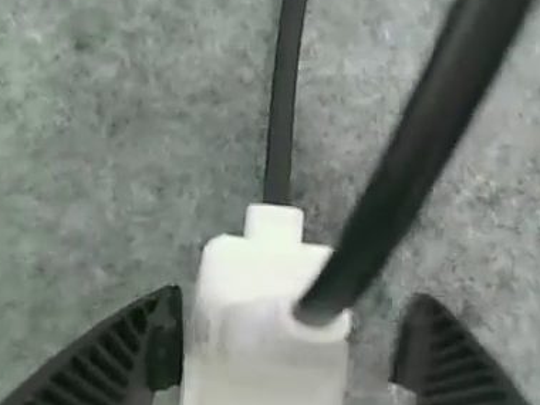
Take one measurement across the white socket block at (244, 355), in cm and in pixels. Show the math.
Physical size ~ 3.1 cm
Endpoints: (184, 350), (346, 364)
Apparent size = sqrt((346 - 184)**2 + (364 - 350)**2) = 163 px
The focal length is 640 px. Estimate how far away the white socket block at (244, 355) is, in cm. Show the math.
Distance from the camera = focal length * physical size / apparent size = 640 * 3.1 / 163 = 12.2 cm
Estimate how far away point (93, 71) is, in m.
0.148
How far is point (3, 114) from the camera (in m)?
0.146
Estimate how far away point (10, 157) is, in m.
0.145
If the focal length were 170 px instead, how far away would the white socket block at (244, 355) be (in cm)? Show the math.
Distance from the camera = focal length * physical size / apparent size = 170 * 3.1 / 163 = 3.2 cm
